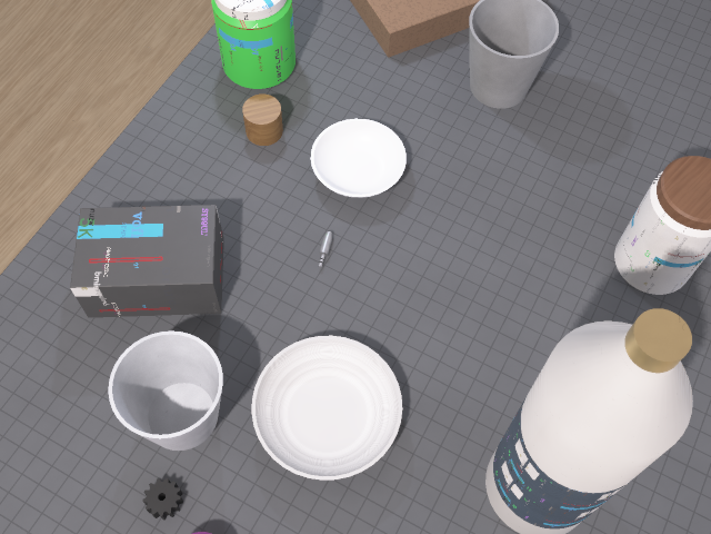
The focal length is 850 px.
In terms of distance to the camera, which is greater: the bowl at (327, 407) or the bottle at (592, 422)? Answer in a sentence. Of the bowl at (327, 407) and the bottle at (592, 422), the camera is farther from the bowl.
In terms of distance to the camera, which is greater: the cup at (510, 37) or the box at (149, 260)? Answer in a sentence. Of the cup at (510, 37) and the box at (149, 260), the camera is farther from the cup.
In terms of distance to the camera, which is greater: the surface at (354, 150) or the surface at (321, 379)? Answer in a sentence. Of the surface at (354, 150) and the surface at (321, 379), the camera is farther from the surface at (354, 150).
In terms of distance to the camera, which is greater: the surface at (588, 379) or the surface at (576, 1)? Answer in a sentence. Of the surface at (588, 379) and the surface at (576, 1), the camera is farther from the surface at (576, 1).
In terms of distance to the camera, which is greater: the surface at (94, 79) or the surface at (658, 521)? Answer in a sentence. Of the surface at (94, 79) and the surface at (658, 521), the camera is farther from the surface at (94, 79).
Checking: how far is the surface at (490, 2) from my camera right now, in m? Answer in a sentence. The distance between the lens and the surface at (490, 2) is 0.859 m.
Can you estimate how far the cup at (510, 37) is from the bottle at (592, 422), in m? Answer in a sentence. Between the bottle at (592, 422) and the cup at (510, 37), the distance is 0.533 m.
